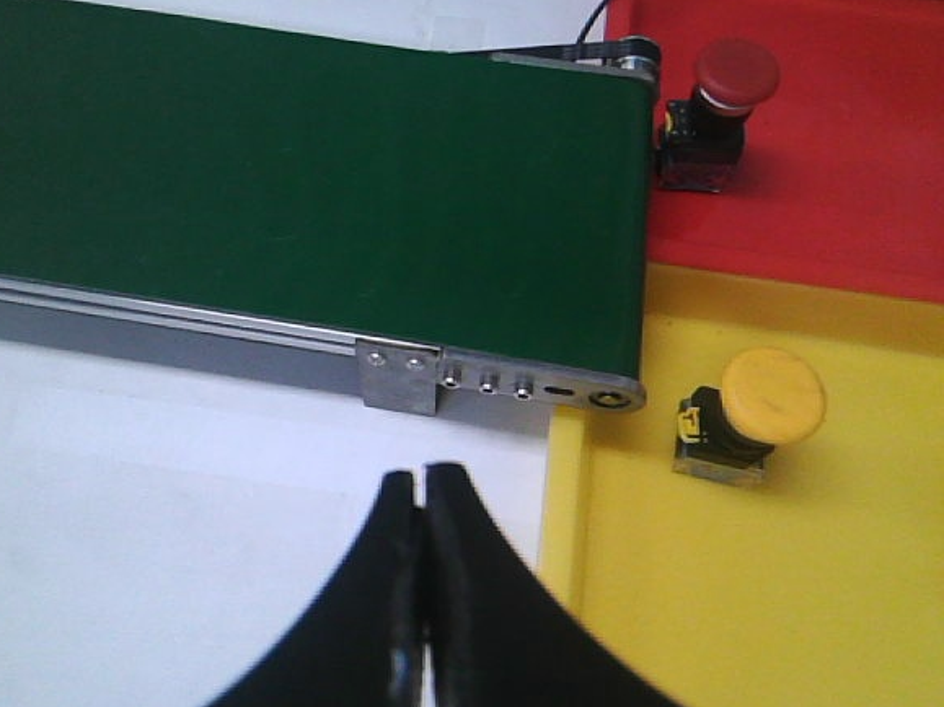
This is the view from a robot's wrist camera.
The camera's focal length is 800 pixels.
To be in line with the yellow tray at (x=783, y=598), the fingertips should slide 14.6 centimetres right.
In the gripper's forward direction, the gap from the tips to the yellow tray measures 17.4 centimetres.
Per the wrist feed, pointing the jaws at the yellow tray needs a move down.
